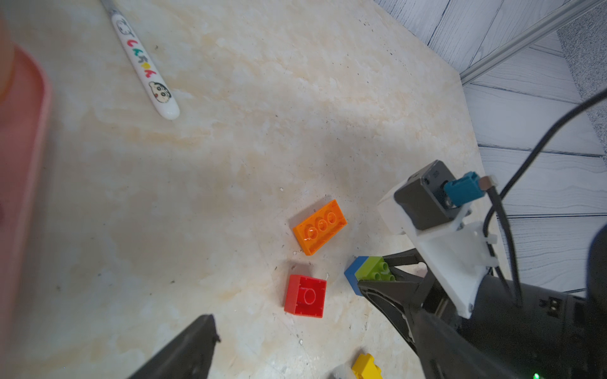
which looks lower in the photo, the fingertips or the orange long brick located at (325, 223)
The fingertips.
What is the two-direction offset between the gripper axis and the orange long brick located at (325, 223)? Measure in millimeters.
17 mm right / 38 mm down.
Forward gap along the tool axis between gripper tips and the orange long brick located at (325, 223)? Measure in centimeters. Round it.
14 cm.
